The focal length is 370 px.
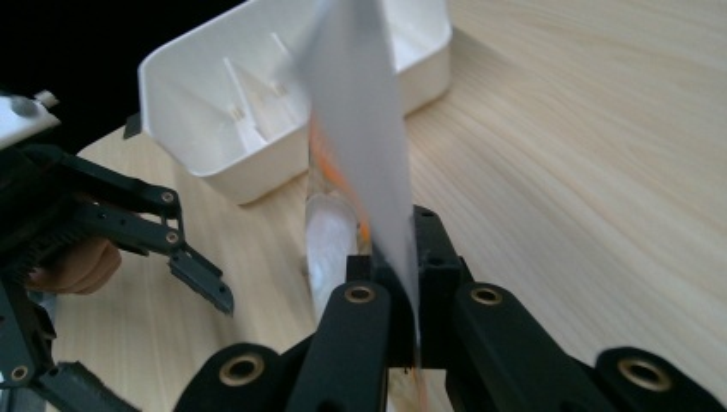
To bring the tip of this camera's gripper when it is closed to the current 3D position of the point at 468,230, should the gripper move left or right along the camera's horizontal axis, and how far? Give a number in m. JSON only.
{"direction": "right", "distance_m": 0.059}

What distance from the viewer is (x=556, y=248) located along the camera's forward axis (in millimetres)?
216

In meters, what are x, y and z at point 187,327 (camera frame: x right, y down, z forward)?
(-0.122, 0.085, 0.259)

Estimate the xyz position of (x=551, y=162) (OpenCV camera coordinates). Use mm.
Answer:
(127, -29, 251)

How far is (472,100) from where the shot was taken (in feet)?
1.01

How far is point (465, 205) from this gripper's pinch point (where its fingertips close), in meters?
0.15

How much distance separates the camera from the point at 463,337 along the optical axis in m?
0.07

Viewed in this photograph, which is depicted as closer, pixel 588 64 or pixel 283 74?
pixel 588 64

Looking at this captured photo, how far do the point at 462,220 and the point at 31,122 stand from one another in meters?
0.23

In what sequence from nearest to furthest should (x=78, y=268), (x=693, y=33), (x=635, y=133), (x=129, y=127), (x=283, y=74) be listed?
(x=78, y=268), (x=635, y=133), (x=693, y=33), (x=283, y=74), (x=129, y=127)

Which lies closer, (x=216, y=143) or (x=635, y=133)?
(x=635, y=133)

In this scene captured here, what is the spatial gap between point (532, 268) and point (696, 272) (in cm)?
7.7

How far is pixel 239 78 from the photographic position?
350 mm

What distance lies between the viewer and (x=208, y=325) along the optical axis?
254 mm

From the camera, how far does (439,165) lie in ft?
0.91

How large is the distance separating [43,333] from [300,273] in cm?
13.6

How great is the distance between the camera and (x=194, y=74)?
0.35 metres

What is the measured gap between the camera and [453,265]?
0.252 feet

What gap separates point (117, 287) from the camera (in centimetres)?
30.2

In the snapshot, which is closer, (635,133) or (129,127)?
(635,133)

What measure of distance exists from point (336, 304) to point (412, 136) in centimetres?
25.0

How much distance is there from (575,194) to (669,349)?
9.5 centimetres

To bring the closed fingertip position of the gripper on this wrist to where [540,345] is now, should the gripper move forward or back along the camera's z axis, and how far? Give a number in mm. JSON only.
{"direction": "back", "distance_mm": 55}

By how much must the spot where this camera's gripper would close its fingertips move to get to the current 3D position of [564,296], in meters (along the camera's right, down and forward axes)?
(0.100, 0.042, 0.087)

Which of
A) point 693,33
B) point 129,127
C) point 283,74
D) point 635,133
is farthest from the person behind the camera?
point 129,127

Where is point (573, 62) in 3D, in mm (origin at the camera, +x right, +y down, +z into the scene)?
(171, -116, 300)

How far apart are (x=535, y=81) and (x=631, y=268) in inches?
6.62
